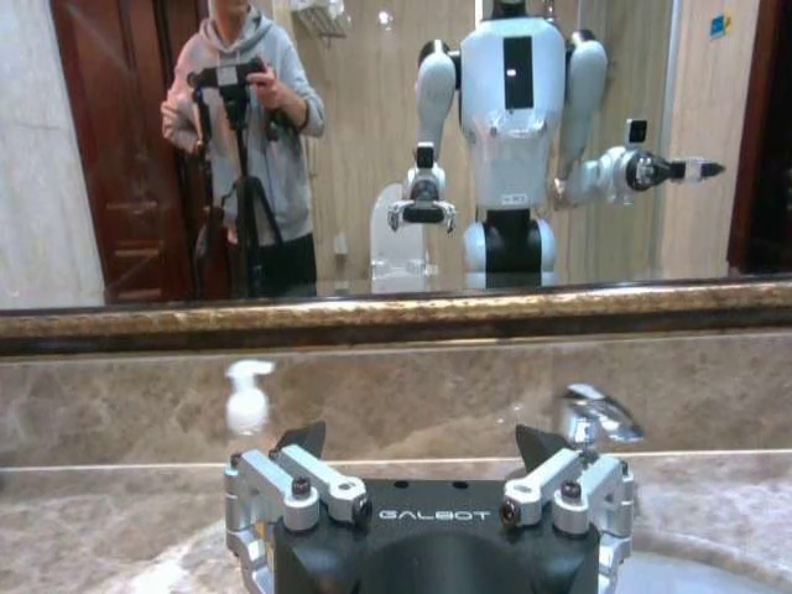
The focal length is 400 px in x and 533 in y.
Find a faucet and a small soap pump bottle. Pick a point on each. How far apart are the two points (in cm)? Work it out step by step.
Faucet: at (589, 420), depth ~ 37.7 cm
Small soap pump bottle: at (245, 408), depth ~ 41.1 cm
Offset across the image ~ 34.1 cm
Depth offset = 41.1 - 37.7 = 3.4 cm
Straight-line distance = sqrt(offset across the image**2 + depth offset**2) = sqrt(34.1**2 + 3.4**2) = 34.3 cm
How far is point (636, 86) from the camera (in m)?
2.160
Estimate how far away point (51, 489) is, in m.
0.525
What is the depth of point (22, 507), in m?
0.499
